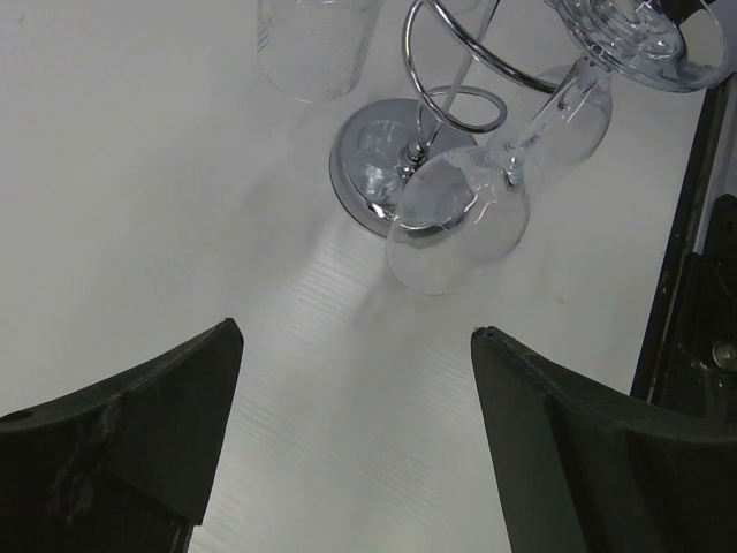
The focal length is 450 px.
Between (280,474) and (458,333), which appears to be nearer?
(280,474)

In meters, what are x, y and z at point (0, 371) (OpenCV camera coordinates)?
(-0.260, 0.063, 0.313)

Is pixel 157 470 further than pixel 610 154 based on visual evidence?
No

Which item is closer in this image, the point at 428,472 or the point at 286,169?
the point at 428,472

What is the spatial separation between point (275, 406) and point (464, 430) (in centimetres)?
15.0

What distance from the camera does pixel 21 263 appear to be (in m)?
0.339

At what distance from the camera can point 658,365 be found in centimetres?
41.4

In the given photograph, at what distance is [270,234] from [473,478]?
0.843 feet

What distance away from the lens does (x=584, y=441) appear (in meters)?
0.077

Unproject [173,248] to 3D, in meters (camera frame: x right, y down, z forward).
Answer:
(-0.161, -0.027, 0.365)

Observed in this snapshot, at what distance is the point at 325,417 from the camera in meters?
0.343

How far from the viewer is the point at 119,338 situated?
33.4 centimetres

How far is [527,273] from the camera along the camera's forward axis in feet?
1.371

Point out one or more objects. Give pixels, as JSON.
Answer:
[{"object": "wine glass bowl", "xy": [456, 225]}]

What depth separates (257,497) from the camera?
1.040 ft

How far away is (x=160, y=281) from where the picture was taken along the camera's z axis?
0.354m

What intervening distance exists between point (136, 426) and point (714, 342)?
0.505 metres

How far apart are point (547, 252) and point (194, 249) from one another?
0.319 meters
